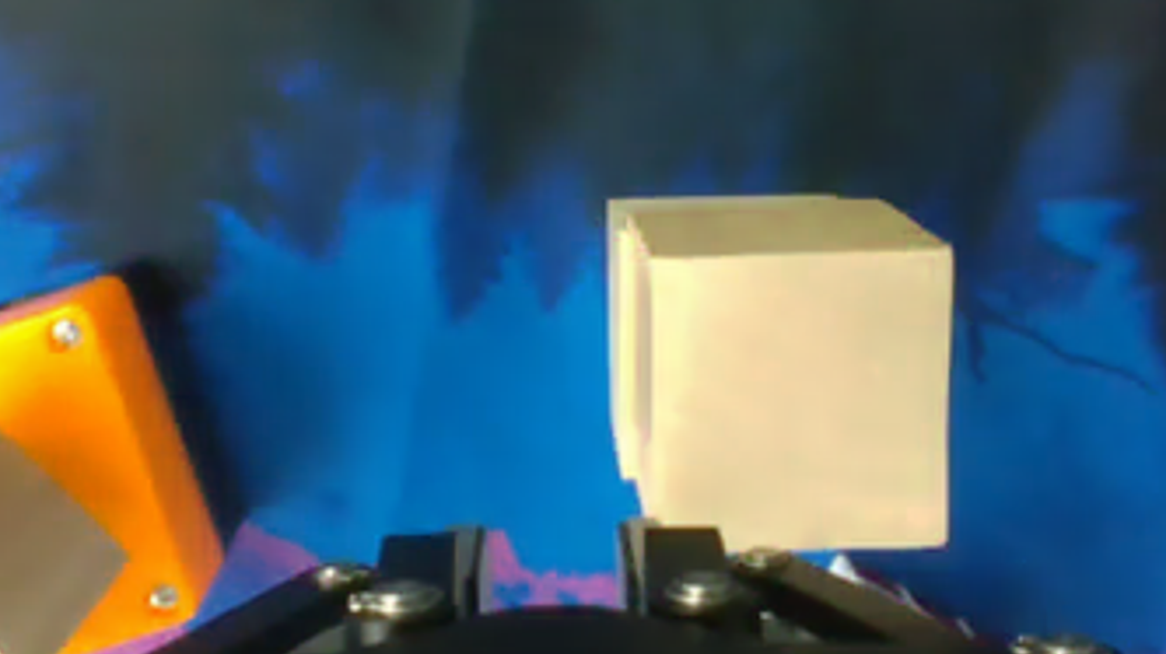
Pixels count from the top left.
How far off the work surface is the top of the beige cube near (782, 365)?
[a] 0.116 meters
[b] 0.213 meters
[a] 0.116 meters
